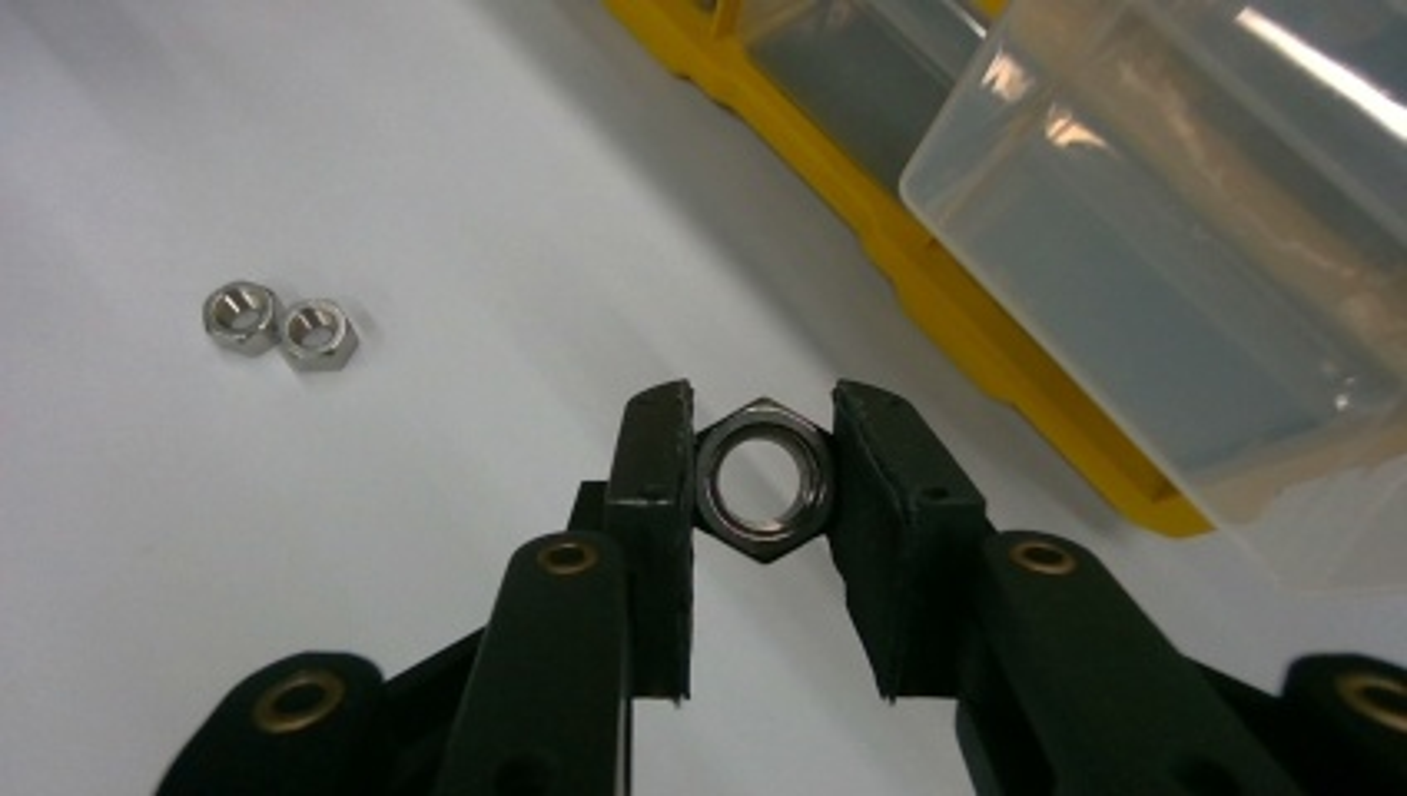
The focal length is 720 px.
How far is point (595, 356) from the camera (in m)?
0.258
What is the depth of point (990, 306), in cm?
26.4
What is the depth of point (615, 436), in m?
0.248
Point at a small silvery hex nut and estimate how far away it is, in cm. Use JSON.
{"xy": [240, 313], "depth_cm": 23.8}
